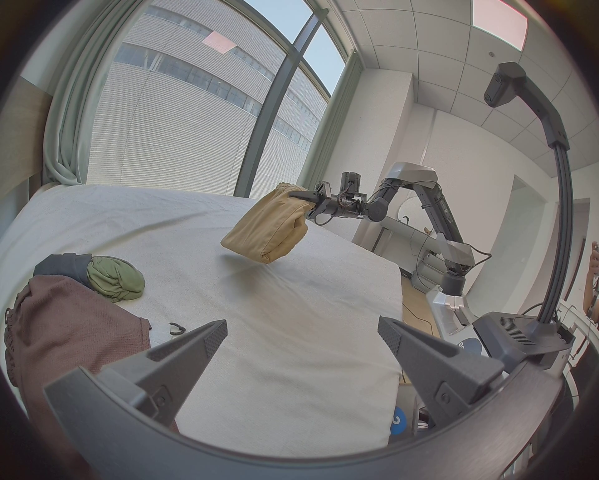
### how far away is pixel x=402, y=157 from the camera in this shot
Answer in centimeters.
approximately 222.0 centimeters

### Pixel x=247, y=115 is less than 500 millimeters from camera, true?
no

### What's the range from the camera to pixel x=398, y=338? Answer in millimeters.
approximately 75 millimeters

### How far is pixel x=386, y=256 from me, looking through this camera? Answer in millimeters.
approximately 2554 millimeters

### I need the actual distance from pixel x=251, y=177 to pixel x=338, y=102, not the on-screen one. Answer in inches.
approximately 62.2 inches

